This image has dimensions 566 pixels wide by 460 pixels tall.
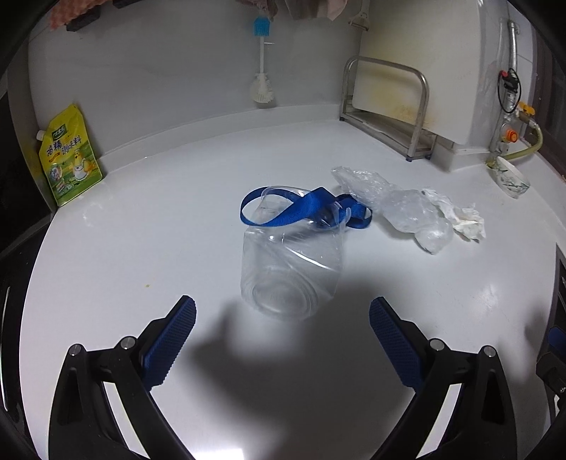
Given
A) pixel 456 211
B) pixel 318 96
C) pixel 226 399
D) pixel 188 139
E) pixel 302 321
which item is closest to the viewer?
pixel 226 399

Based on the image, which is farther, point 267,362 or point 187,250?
point 187,250

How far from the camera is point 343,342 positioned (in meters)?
0.135

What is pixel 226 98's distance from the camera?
1.112 feet

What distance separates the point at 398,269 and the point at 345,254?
0.052 metres

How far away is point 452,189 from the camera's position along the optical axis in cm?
27.6

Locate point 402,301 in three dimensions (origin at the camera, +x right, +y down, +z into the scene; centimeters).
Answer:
(9.9, 5.3, 15.5)

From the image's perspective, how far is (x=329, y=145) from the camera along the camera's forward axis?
1.125ft

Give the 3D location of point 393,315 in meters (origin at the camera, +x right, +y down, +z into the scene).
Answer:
(0.051, 0.036, 0.087)

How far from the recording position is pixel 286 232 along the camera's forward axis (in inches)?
8.11

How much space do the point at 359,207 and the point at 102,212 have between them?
340 millimetres

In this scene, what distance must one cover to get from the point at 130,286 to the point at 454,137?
45.8cm

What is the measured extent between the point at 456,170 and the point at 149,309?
53.9cm

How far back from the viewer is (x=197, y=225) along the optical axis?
21.3cm

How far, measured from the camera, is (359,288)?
0.165m

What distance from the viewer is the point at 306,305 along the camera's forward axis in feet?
0.512

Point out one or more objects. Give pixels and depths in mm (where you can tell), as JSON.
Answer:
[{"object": "crumpled clear plastic bag", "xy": [400, 209]}, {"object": "crumpled white tissue", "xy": [463, 219], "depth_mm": 194}, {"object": "blue strap", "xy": [301, 212], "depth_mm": 152}, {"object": "yellow-green seasoning pouch", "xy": [67, 159]}, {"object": "metal rack", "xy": [386, 113], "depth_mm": 332}, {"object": "clear plastic bottle", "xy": [290, 269]}]

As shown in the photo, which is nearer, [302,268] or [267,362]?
[267,362]
